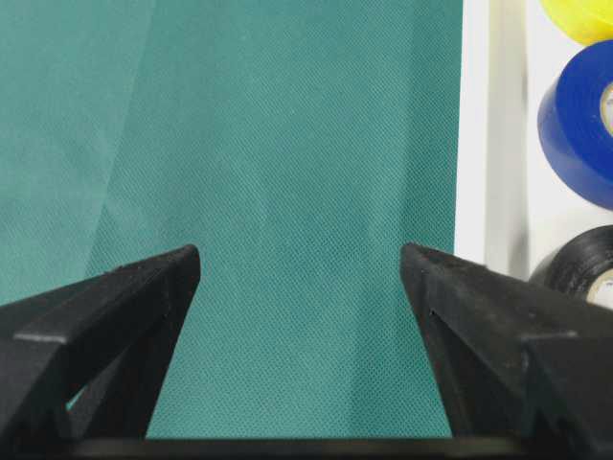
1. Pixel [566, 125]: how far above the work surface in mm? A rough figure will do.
20 millimetres.
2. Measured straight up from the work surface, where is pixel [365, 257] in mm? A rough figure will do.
0 millimetres.
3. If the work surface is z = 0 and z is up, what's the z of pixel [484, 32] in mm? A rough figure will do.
43 millimetres.
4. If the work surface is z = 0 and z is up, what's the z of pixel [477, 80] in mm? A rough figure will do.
43 millimetres.
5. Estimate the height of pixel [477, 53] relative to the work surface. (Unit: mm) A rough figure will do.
42 millimetres.
